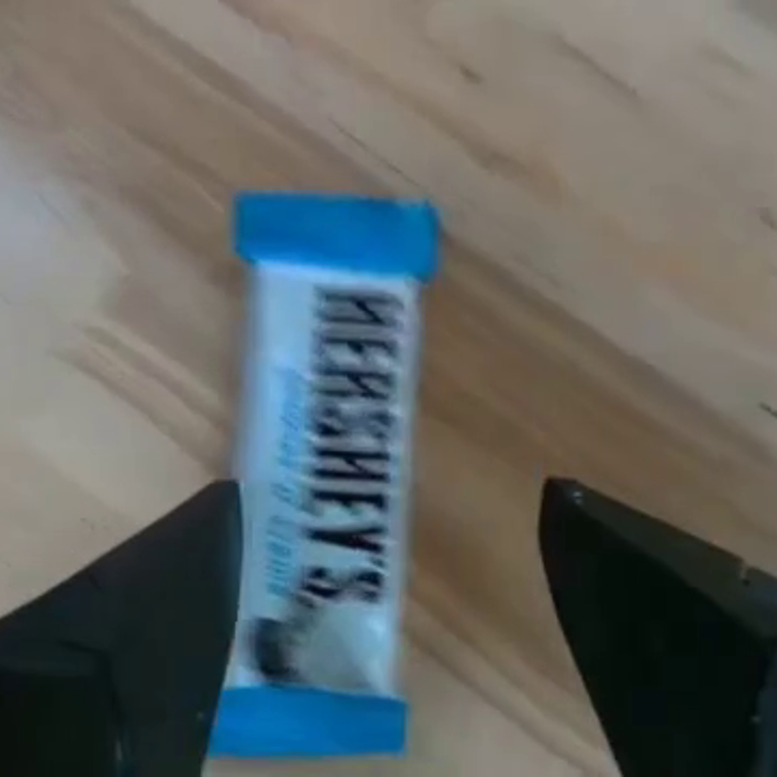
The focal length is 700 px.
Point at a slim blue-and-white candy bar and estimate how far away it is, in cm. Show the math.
Position in the image: (333, 462)
Endpoints: (232, 473), (411, 481)
Size in pixels = √((411 - 232)² + (481 - 473)²) = 179 px
Physical size ≈ 3.1 cm
Distance from the camera = focal length · physical size / size in pixels = 700 · 3.1 / 179 = 12.1 cm
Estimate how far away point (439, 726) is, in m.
0.12
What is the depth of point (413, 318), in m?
0.12
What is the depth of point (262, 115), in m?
0.13
